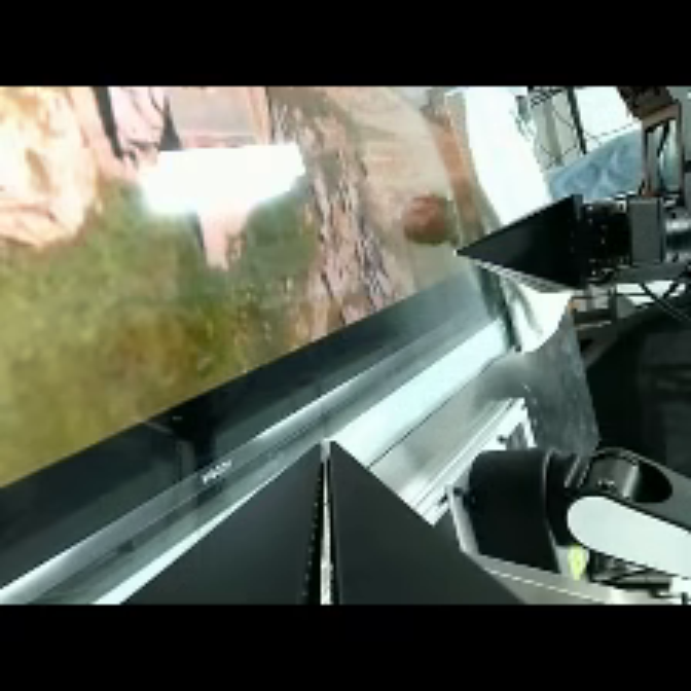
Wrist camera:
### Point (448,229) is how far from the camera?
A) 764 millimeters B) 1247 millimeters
A

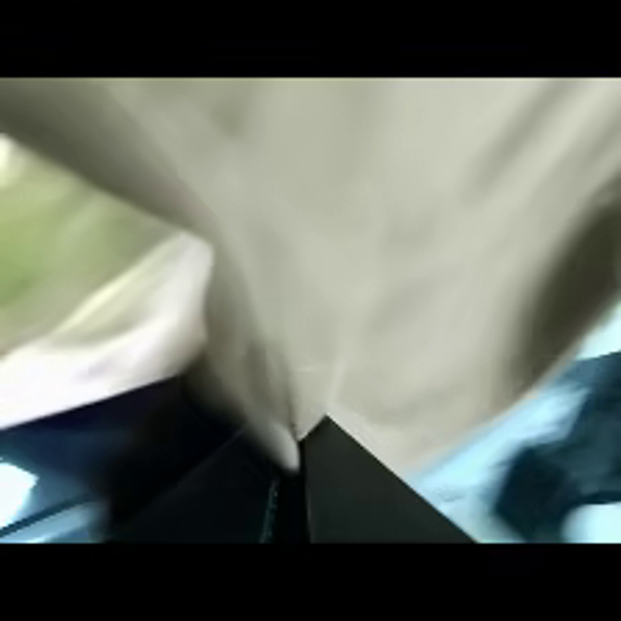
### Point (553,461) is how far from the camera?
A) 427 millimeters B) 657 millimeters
B

